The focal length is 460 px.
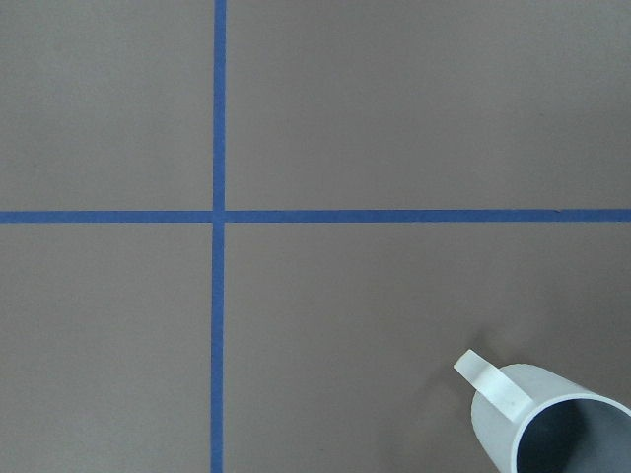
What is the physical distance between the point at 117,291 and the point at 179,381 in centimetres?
9.0

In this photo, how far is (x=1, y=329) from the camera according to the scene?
38.1 centimetres

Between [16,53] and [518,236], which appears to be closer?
[518,236]

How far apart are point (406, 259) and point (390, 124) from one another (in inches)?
4.30

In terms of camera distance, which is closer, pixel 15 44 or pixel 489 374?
pixel 489 374

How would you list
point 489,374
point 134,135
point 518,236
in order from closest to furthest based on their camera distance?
point 489,374, point 518,236, point 134,135

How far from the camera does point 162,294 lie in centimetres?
37.4

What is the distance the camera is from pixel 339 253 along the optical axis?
366mm

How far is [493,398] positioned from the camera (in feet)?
0.905

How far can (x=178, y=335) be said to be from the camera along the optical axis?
1.217 ft

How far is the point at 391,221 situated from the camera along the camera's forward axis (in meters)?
0.365

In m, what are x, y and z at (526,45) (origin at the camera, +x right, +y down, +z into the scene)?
(0.168, -0.154, 0.365)

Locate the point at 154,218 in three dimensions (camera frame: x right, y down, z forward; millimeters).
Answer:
(-133, -17, 377)

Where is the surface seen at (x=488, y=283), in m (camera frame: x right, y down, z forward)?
(0.134, 0.034, 0.358)

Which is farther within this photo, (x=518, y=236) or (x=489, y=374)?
(x=518, y=236)

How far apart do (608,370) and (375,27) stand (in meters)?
0.325

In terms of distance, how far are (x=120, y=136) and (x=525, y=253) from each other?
340 mm

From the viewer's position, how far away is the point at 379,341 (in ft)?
1.183

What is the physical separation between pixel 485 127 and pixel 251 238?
8.12 inches

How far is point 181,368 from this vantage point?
37.0cm

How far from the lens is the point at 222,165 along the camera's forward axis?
14.80 inches

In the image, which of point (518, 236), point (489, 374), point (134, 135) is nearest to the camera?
point (489, 374)

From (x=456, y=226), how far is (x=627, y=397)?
0.182 meters
